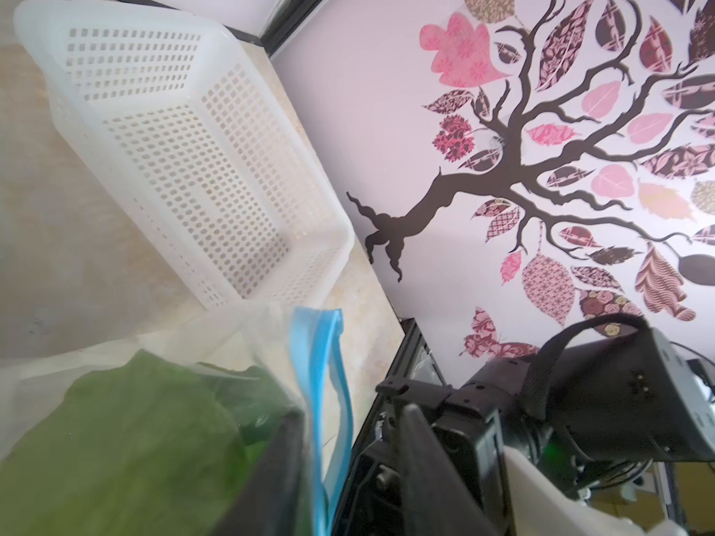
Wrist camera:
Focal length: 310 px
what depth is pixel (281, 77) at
I'd say 73.5 centimetres.
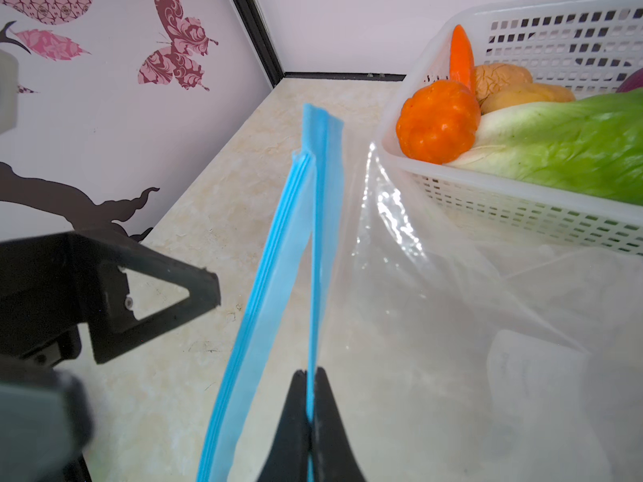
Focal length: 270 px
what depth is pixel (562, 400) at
I'd say 22.9 centimetres.
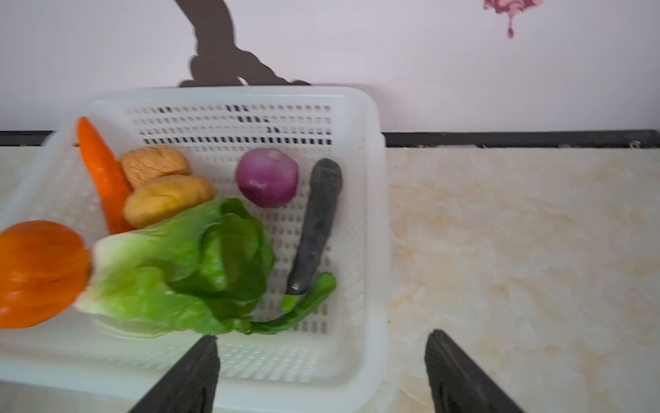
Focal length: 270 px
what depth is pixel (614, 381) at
I'd say 25.3 centimetres.
